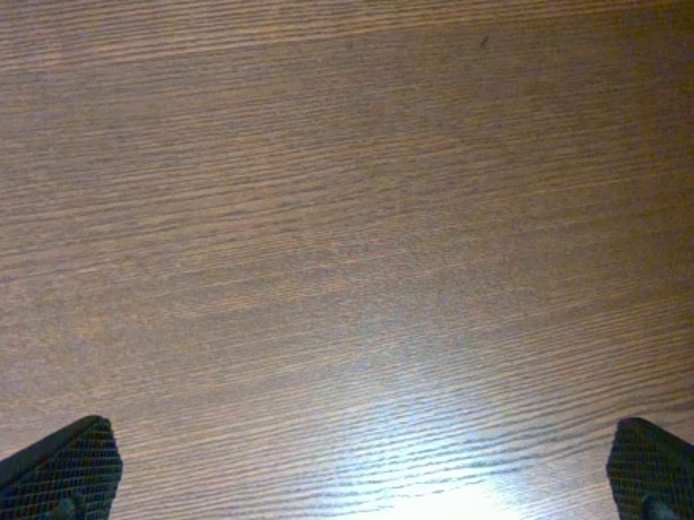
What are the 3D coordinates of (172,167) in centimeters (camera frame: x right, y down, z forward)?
(-9.3, -4.9, 27.5)

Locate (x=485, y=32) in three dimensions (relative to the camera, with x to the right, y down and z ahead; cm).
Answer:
(8.2, -13.6, 30.1)

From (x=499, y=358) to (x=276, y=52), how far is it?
21.9cm

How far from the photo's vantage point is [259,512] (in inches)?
11.32

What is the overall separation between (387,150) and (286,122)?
0.06 metres

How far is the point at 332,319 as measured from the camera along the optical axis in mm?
291

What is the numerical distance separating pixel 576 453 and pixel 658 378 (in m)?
0.07

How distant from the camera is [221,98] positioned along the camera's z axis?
27.8cm

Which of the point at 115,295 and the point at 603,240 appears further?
the point at 603,240

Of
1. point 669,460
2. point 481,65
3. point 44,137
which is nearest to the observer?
point 669,460

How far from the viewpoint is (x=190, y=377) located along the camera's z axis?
0.917 ft

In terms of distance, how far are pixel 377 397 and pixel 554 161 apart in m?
0.18

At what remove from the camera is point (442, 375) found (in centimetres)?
30.3

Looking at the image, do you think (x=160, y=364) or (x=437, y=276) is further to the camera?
(x=437, y=276)

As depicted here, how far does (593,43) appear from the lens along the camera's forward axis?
31.3 cm

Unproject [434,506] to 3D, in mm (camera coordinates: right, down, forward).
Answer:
(53, 148, 305)

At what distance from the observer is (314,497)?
0.959ft

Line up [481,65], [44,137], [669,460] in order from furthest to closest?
1. [481,65]
2. [44,137]
3. [669,460]

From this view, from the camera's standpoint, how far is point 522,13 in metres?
0.30

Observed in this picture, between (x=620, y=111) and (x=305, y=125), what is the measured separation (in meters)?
0.20

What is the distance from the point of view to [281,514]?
0.29m

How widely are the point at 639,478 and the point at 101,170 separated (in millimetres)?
269

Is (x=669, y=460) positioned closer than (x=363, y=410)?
Yes
